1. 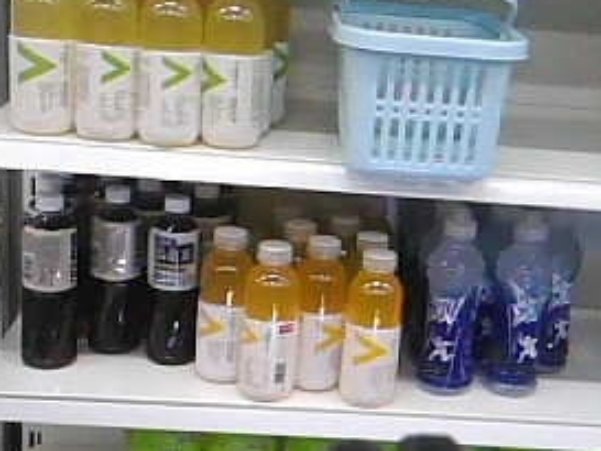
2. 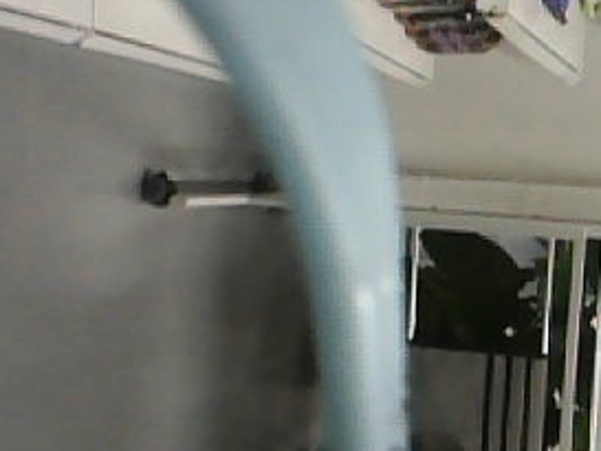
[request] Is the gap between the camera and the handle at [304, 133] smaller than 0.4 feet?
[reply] yes
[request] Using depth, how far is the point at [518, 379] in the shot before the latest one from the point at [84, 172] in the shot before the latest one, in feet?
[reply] 1.7
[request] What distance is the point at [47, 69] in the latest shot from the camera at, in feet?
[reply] 5.3
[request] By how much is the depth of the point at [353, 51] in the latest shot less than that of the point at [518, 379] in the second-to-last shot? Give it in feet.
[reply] 3.7
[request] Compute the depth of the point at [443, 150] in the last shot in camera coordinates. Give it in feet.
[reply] 7.8
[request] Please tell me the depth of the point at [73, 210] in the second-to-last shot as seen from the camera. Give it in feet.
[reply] 4.0
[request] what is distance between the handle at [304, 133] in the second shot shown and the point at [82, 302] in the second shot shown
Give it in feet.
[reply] 5.5
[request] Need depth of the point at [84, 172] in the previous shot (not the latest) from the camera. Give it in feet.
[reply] 3.6
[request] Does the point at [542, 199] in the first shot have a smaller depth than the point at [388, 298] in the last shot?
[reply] no
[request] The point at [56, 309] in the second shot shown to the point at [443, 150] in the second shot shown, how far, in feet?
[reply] 3.4
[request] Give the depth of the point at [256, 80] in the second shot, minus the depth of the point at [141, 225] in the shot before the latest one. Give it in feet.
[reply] -3.7
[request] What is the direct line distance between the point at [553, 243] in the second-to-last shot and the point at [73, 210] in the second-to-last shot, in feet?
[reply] 1.8
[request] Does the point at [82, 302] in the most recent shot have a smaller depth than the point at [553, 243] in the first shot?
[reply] no
